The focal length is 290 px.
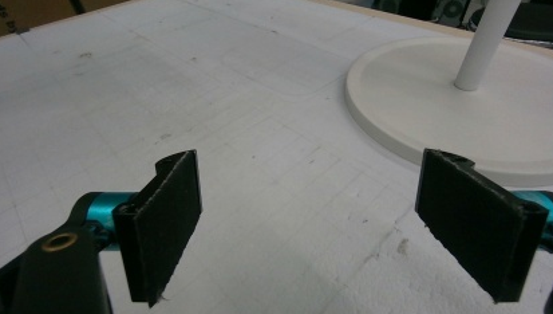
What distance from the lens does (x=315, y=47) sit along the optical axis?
1.160 feet

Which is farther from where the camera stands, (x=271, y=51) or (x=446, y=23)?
(x=446, y=23)

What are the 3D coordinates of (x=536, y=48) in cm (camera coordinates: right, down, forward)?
(30.4, -12.6, 33.6)

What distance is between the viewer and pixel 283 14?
445mm

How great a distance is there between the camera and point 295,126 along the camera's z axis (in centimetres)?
24.6

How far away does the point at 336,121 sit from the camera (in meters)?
0.248

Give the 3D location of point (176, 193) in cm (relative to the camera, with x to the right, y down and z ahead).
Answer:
(-2.9, 1.1, 8.4)

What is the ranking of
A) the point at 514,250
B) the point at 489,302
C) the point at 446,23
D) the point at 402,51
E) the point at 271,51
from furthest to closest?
the point at 446,23 → the point at 271,51 → the point at 402,51 → the point at 489,302 → the point at 514,250

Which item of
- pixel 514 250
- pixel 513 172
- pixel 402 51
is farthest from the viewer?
pixel 402 51

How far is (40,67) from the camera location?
368mm

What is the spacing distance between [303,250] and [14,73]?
42.6cm

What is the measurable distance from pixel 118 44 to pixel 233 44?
0.167m

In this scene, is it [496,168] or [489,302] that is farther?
[496,168]

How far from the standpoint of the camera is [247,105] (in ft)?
0.900

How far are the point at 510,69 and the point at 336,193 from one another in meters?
0.220

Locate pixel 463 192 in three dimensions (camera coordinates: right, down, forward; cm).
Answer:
(5.3, 1.0, 8.1)

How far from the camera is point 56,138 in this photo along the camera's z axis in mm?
259

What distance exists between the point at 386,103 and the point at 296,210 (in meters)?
0.123

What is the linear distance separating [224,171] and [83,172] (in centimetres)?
11.2

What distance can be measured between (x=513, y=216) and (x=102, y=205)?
0.324 feet

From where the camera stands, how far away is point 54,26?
47.9cm

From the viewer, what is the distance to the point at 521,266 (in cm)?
6.6

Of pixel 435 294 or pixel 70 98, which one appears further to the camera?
pixel 70 98
